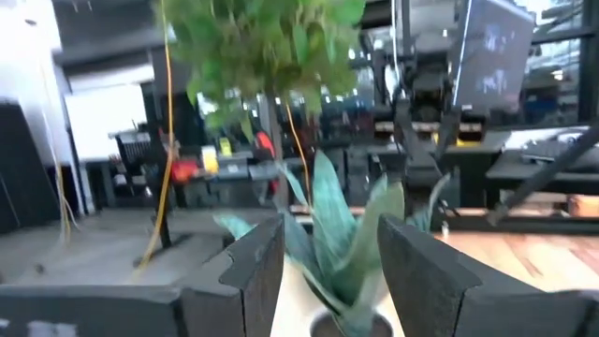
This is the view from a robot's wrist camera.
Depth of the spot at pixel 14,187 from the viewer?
Maybe 3.43m.
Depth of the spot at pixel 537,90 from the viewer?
Maybe 3.00m.
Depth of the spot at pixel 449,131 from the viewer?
Maybe 0.49m.
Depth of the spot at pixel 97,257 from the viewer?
Maybe 2.92m.
